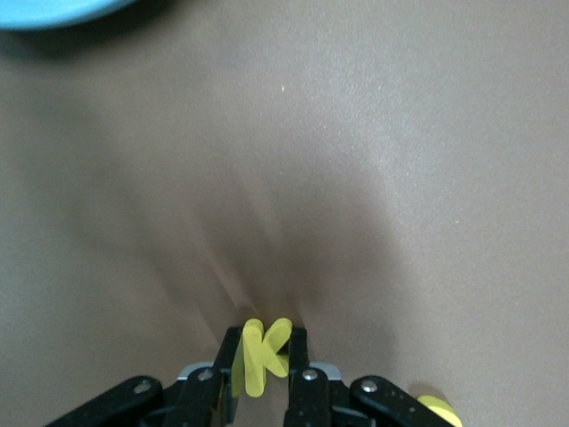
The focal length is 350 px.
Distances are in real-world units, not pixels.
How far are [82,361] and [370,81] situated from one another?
0.611 feet

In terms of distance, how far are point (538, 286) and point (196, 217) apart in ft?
0.49

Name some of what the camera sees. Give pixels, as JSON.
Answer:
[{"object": "blue plate", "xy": [51, 9]}]

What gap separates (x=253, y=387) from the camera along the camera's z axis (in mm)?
150

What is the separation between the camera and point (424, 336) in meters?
0.15

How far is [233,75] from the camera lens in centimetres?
14.6

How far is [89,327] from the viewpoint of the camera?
16.6 centimetres

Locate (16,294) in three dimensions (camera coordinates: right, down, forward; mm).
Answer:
(-130, 40, 168)

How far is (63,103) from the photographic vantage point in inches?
6.03

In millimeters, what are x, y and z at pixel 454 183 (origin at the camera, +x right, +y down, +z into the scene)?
(70, -13, 142)

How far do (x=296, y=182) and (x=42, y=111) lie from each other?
0.386 ft

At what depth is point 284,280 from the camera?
6.06 inches

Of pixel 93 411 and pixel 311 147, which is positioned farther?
pixel 311 147

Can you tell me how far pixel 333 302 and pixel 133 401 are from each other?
3.36 inches

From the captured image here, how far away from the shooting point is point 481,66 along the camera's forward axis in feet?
0.45

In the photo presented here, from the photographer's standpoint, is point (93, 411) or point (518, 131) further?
point (518, 131)

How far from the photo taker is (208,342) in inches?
6.34
